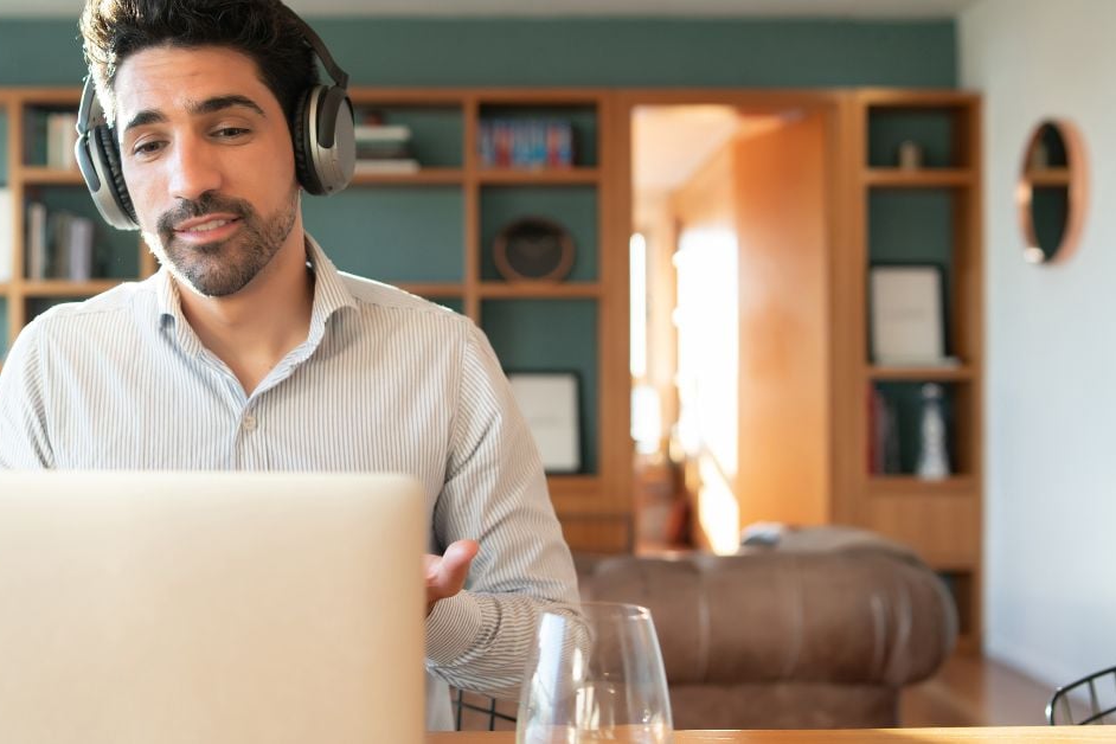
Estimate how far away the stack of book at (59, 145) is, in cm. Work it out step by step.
Endpoints: (61, 112), (61, 170)
Real size ~ 24.0 cm
Apparent size = 170 - 112 = 58 px
Focal length ~ 1230 px
Depth = focal length * real size / apparent size = 1230 * 24.0 / 58 = 509.0 cm
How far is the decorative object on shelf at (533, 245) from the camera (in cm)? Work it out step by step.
Endpoints: (492, 249), (575, 249)
Real size ~ 36.3 cm
Apparent size = 575 - 492 = 83 px
Depth = focal length * real size / apparent size = 1230 * 36.3 / 83 = 537.9 cm
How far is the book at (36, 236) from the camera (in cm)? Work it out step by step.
Endpoints: (35, 201), (37, 279)
Real size ~ 32.5 cm
Apparent size = sqrt((37 - 35)**2 + (279 - 201)**2) = 78 px
Depth = focal length * real size / apparent size = 1230 * 32.5 / 78 = 512.5 cm
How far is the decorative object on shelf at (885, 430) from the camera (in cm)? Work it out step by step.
Endpoints: (879, 388), (879, 475)
Real size ~ 36.8 cm
Apparent size = 475 - 388 = 87 px
Depth = focal length * real size / apparent size = 1230 * 36.8 / 87 = 520.3 cm
